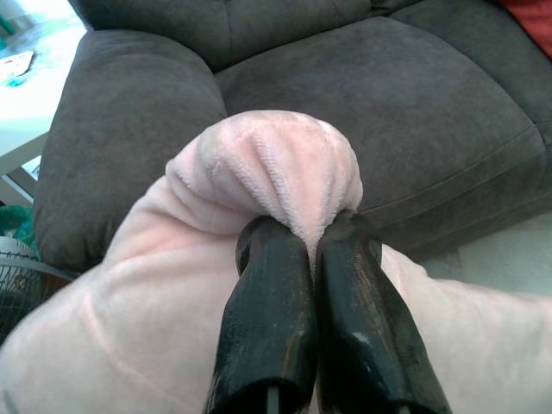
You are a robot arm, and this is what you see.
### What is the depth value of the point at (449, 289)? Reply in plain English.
Estimated at 6.6 inches.

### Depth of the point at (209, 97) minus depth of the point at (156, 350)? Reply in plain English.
19.3 inches farther.

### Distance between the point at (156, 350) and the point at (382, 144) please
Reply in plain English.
~19.3 inches

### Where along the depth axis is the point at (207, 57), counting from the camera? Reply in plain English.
The depth is 30.9 inches.

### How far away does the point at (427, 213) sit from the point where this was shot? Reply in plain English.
Approximately 22.3 inches.

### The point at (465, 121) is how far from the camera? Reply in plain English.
I'd estimate 21.8 inches.

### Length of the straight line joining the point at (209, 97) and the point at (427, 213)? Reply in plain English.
Estimated: 16.4 inches.

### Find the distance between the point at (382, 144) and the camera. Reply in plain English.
Somewhere near 21.2 inches.

